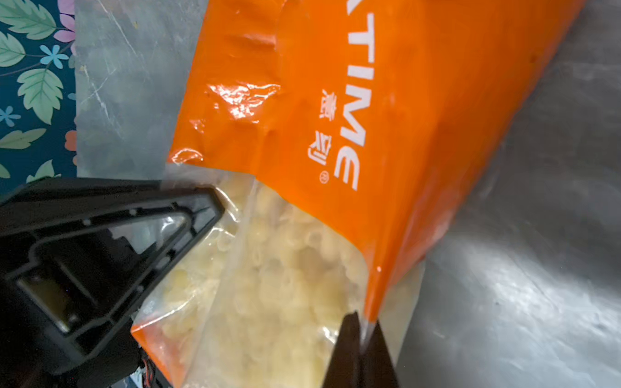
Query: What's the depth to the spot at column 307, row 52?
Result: 122 millimetres
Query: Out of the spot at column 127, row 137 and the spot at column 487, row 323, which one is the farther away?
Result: The spot at column 127, row 137
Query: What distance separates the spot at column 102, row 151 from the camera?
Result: 443 millimetres
